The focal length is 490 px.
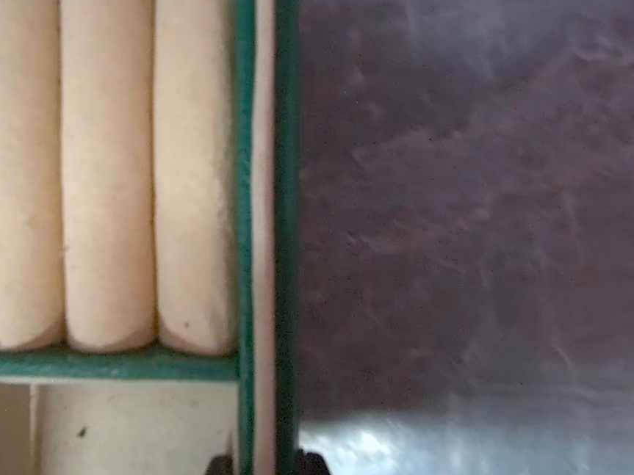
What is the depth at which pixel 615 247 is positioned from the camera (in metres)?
0.14

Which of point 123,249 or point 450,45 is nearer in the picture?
point 123,249

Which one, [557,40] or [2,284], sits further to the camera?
[557,40]

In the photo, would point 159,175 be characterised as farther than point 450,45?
No

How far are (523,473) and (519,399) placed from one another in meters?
0.02

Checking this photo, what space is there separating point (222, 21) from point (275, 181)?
0.082ft

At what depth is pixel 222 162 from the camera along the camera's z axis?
3.00 inches

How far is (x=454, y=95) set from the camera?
0.433 ft

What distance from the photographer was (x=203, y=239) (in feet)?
0.25

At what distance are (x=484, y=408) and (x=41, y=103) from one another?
0.13 m

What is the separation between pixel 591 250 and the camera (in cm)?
13.8

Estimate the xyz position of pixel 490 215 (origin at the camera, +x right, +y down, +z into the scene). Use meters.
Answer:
(0.044, -0.006, 0.136)

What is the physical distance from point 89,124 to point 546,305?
0.12 m

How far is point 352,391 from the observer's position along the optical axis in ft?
0.46

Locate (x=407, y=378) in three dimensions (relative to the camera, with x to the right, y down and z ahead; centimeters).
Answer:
(2.3, 3.5, 14.0)

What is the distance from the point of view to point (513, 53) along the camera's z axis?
13.1 centimetres

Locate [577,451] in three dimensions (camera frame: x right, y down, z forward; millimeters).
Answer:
(67, 52, 143)

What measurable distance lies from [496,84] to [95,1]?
0.329 ft

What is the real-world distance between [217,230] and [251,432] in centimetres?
2.8

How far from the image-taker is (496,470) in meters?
0.14

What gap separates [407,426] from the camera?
14.1 centimetres
